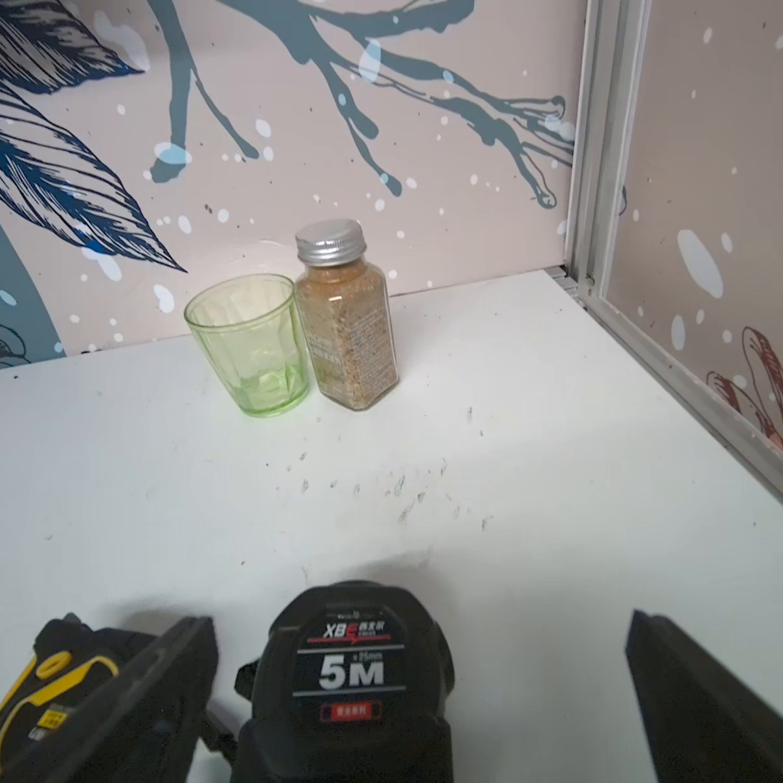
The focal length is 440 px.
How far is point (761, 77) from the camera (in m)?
0.283
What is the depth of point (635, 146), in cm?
41.8
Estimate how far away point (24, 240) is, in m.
0.422
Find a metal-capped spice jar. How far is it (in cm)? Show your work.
Position in the image: (340, 286)
Edges: (303, 320), (388, 309)
Apparent size = sqrt((388 - 303)^2 + (320 - 309)^2) = 86 px
True size ≈ 5.6 cm
Distance from the camera = focal length * true size / apparent size = 440 * 5.6 / 86 = 28.7 cm
